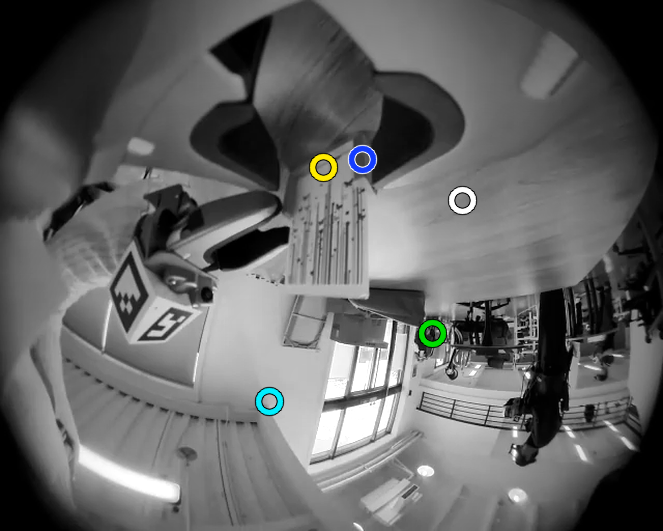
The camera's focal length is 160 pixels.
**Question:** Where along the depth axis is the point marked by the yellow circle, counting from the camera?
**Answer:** Approximately 0.5 feet

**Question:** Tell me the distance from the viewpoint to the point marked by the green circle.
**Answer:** Approximately 13.5 feet

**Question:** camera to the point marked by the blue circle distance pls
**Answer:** Approximately 0.4 feet

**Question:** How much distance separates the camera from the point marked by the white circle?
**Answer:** Approximately 0.5 feet

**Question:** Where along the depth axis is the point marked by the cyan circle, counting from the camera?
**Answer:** Approximately 6.7 feet

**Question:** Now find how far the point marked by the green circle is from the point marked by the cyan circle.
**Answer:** Approximately 15.5 feet

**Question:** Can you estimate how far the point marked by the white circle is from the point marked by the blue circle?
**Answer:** Approximately 0.5 feet

